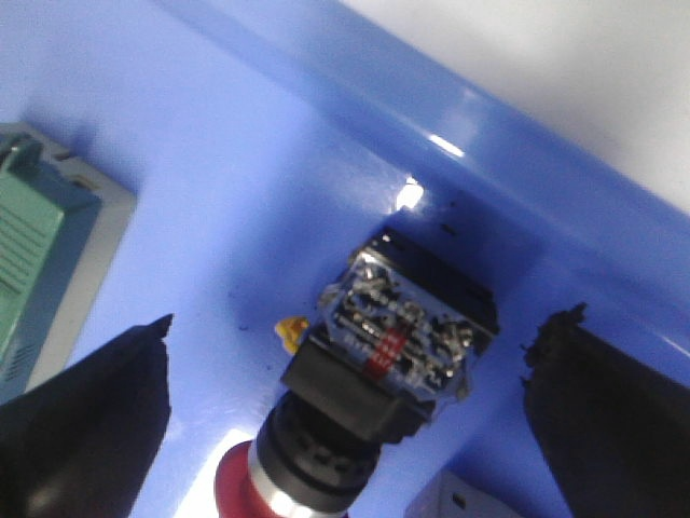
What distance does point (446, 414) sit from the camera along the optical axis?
146 mm

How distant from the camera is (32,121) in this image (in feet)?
0.534

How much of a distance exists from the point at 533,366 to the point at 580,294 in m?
0.038

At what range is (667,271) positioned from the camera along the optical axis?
0.102m

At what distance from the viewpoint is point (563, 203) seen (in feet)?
0.342

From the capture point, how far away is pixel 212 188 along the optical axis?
0.152 m

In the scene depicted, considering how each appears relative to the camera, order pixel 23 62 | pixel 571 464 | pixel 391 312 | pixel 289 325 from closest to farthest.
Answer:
pixel 571 464 < pixel 391 312 < pixel 289 325 < pixel 23 62

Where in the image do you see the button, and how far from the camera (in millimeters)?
(367, 378), 115 millimeters

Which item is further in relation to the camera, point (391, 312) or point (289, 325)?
point (289, 325)

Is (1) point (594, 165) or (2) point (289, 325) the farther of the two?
(2) point (289, 325)

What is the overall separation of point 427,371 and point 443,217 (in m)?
0.042

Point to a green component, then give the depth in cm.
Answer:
(33, 281), 13.8 cm

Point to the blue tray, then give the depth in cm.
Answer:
(216, 194), 15.2 cm

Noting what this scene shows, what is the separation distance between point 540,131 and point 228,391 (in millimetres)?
118

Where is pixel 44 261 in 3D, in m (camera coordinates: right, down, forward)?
(-0.077, 0.007, 0.136)

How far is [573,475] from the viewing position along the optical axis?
0.088m

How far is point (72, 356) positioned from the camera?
0.582 ft

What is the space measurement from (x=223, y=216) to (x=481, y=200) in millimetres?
72

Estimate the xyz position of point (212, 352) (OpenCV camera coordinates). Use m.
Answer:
(-0.041, 0.036, 0.162)

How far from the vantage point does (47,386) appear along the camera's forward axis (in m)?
0.072
